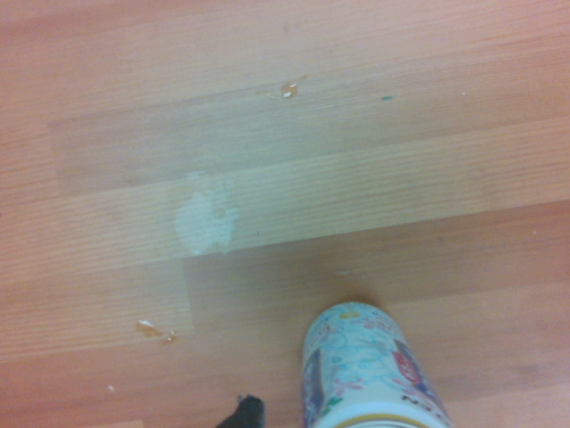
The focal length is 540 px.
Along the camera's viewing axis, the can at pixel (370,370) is 20.4 cm out.
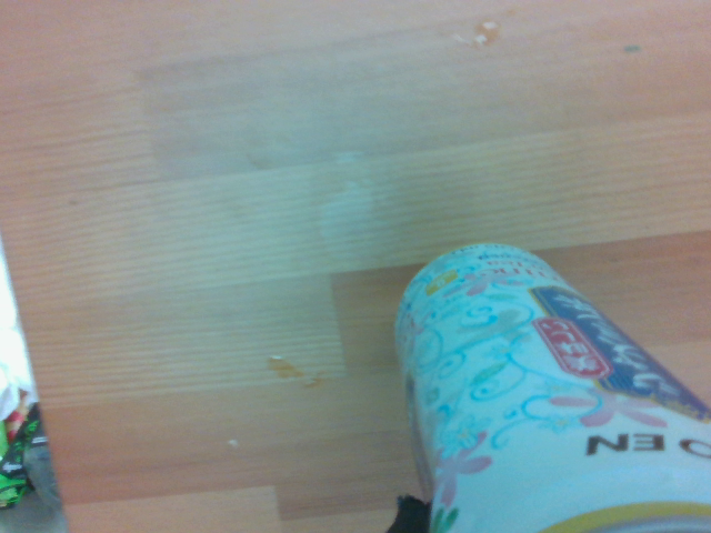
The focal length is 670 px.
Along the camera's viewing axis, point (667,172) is 26.1 cm out.
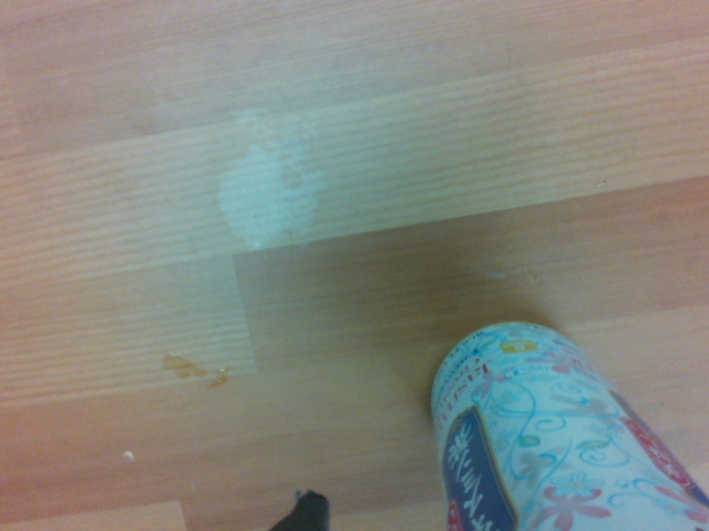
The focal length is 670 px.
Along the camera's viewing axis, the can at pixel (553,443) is 14.1 cm out.
